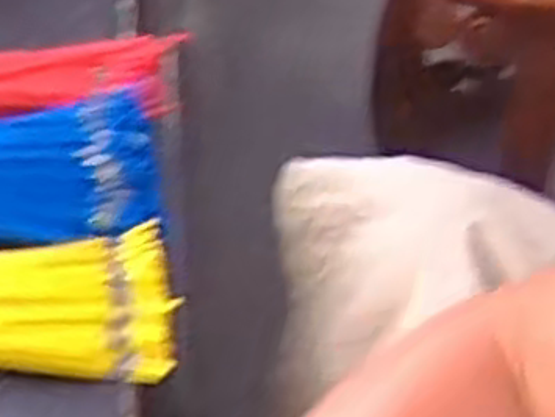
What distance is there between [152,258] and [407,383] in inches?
7.99

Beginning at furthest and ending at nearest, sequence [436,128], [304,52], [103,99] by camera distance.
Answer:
1. [304,52]
2. [436,128]
3. [103,99]

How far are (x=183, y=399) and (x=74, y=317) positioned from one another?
1.860 feet

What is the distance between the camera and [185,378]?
3.586 ft

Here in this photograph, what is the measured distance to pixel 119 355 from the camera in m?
0.531

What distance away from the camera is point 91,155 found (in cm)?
58.6

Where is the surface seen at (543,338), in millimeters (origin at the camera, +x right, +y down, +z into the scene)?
(90, 44, 384)

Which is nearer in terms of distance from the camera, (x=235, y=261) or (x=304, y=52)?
(x=235, y=261)

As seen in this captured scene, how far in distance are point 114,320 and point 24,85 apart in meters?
0.182

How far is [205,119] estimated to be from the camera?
149.1cm

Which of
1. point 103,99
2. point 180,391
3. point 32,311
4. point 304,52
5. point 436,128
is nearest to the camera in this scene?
point 32,311

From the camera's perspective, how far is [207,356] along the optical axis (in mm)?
1103

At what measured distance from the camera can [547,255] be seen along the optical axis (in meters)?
0.554

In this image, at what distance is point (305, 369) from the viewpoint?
2.091ft

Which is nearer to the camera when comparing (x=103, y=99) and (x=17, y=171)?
(x=17, y=171)

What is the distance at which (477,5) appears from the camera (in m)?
1.023

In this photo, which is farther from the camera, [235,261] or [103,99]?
[235,261]

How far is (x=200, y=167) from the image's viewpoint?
1.496 metres

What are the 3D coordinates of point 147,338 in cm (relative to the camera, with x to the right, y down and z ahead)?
(-6.2, 6.2, 53.2)

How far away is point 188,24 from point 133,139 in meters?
1.120

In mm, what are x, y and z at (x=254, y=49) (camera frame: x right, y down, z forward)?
(-38, -253, 1776)

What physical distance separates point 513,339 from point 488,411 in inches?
1.03

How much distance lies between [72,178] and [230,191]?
931 mm
